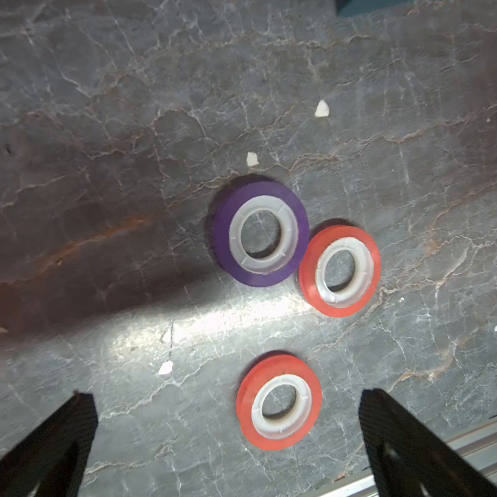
Query: What's the distance from the claw tips to the purple roll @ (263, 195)? Use centimetres. Return JSON.
Result: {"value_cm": 9.2}
